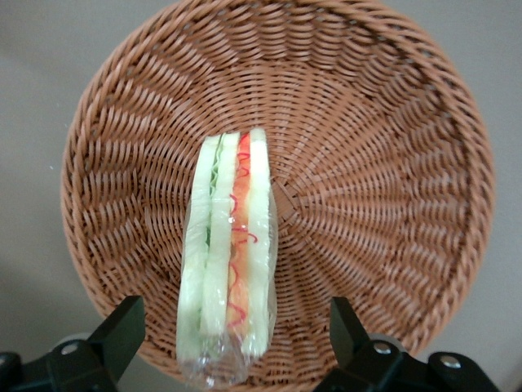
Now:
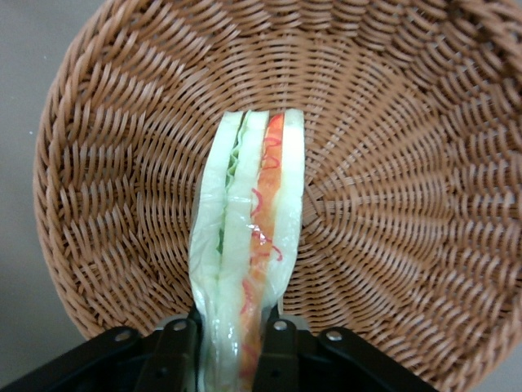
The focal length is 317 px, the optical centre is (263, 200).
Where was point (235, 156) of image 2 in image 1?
[215, 171]
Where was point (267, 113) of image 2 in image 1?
[238, 133]
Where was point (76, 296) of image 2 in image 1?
[104, 297]
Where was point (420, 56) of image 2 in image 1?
[361, 72]
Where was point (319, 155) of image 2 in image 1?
[289, 160]
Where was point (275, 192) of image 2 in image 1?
[246, 193]
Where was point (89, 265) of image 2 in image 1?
[111, 270]
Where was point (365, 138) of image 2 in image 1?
[326, 142]
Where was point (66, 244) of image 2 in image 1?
[92, 255]
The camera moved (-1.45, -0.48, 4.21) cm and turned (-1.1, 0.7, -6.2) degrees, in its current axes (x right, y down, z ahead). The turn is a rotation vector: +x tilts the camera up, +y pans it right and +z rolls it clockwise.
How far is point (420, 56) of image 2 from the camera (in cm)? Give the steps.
In image 1: (361, 72)
Lens distortion: small
Corrected for the turn = (361, 72) rotated by (1.1, -0.7, 6.2) degrees = (371, 77)
Parallax in x = 371 - 420 = -49 px
Pixels from centre = 371 - 263 = 108 px
Depth = (focal length × move right - pixels from centre × move ahead) / parallax = (317 × (-1.45) - 108 × 4.21) / (-49) = (-459.65 - 454.68) / (-49) = -914.33 / (-49) = 18.7 cm
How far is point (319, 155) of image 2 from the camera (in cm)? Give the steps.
In image 1: (289, 160)
Lens distortion: small
Corrected for the turn = (289, 160) rotated by (1.1, -0.7, 6.2) degrees = (290, 157)
Parallax in x = 290 - 319 = -29 px
Pixels from centre = 290 - 263 = 27 px
Depth = (focal length × move right - pixels from centre × move ahead) / parallax = (317 × (-1.45) - 27 × 4.21) / (-29) = (-459.65 - 113.67) / (-29) = -573.32 / (-29) = 19.8 cm
